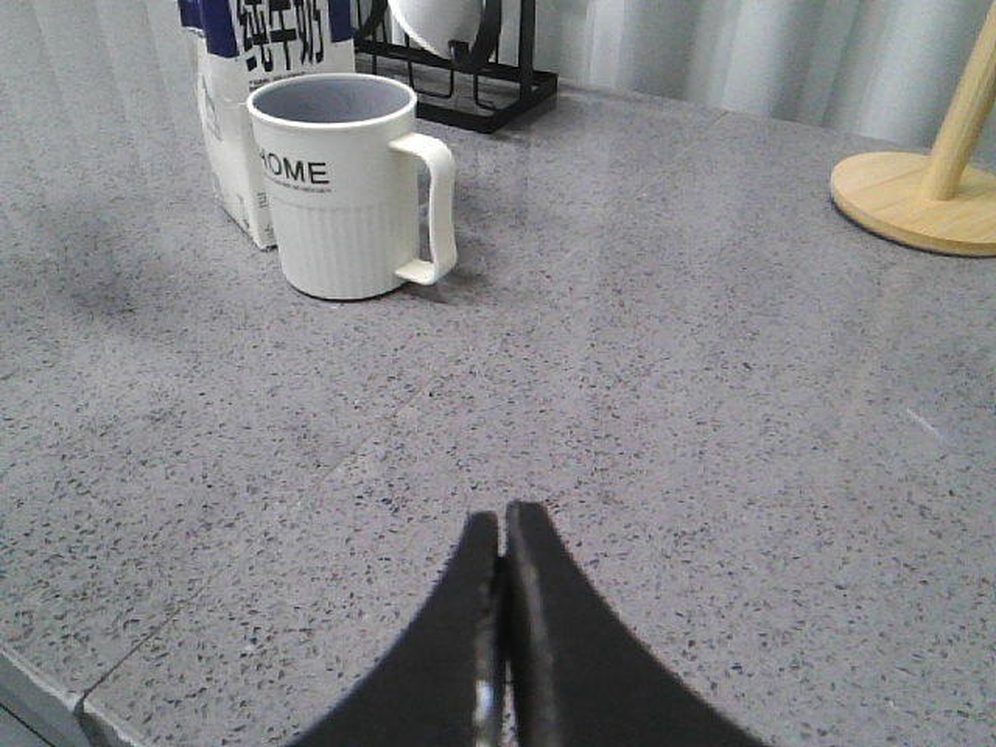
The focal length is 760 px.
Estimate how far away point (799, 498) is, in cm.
29.2
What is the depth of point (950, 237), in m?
0.44
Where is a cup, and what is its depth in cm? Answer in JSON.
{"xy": [340, 143], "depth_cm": 33.6}
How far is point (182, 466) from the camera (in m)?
0.30
